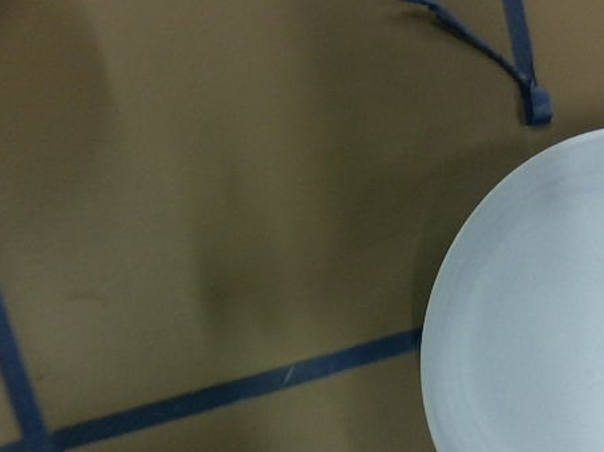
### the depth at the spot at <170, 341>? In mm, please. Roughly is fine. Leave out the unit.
257

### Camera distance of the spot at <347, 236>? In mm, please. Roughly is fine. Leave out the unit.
269

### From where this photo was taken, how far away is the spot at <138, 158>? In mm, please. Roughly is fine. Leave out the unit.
254

